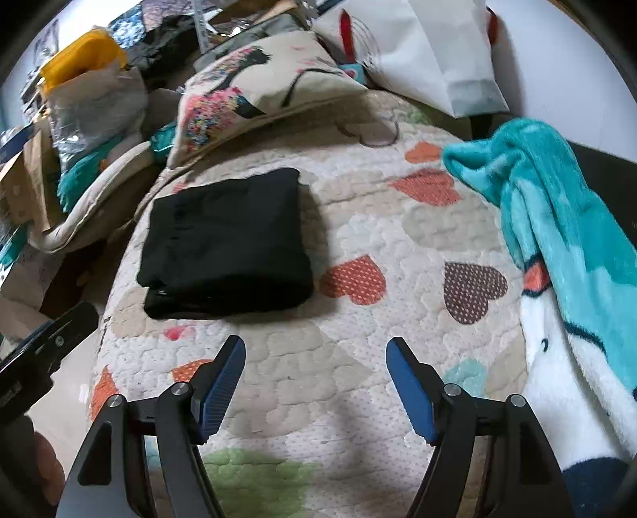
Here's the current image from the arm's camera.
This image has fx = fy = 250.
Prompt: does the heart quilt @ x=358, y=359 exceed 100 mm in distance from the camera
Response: Yes.

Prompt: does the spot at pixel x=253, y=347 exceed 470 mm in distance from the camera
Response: No.

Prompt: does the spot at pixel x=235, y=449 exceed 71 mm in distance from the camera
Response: Yes.

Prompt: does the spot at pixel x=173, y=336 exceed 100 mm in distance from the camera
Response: Yes.

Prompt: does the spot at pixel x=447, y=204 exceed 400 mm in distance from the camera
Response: No.

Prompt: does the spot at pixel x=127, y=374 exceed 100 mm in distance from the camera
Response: Yes.

